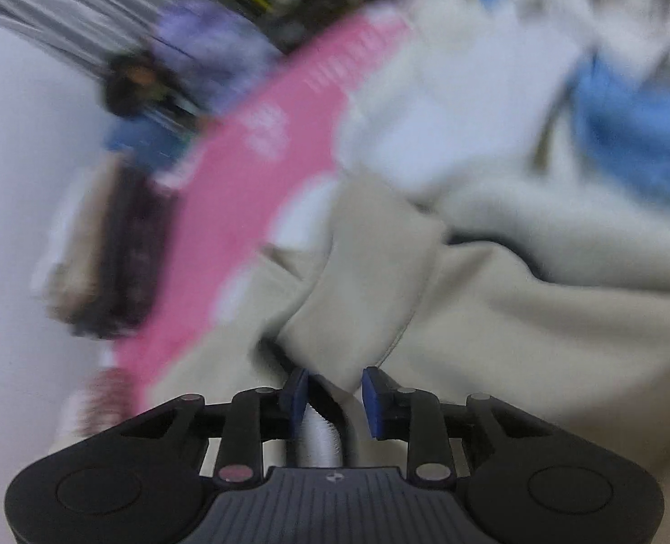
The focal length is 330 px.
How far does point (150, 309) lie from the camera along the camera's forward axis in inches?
16.40

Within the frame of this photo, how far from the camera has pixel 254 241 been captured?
29.3 cm

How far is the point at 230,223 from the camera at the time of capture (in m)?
0.343

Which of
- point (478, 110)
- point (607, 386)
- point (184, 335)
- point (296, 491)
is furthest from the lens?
point (184, 335)

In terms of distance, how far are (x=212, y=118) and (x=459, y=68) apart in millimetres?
877

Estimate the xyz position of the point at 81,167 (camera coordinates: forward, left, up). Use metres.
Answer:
(1.134, 1.126, 0.489)

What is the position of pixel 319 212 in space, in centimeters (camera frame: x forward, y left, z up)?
(24.5, 1.2, 4.4)

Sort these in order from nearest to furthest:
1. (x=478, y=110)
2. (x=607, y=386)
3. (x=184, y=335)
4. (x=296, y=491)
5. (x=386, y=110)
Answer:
(x=296, y=491), (x=607, y=386), (x=478, y=110), (x=386, y=110), (x=184, y=335)

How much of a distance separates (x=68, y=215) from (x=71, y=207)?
14mm

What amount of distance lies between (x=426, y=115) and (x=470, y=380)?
0.114m

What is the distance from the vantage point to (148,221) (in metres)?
0.485

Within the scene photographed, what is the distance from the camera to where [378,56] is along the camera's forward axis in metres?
0.291

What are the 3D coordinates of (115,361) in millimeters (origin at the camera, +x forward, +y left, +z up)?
(457, 365, -142)

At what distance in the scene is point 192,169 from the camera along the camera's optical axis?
0.551 metres

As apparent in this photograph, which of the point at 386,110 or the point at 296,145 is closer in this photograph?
the point at 386,110

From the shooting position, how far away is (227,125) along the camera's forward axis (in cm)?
52.1

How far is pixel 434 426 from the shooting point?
0.071 m

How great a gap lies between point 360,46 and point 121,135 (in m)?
1.332

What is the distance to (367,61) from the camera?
0.302 metres

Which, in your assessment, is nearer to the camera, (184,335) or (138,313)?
(184,335)

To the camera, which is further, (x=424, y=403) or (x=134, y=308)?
(x=134, y=308)

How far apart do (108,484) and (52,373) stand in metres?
1.334

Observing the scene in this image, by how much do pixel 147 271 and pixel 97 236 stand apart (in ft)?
0.333
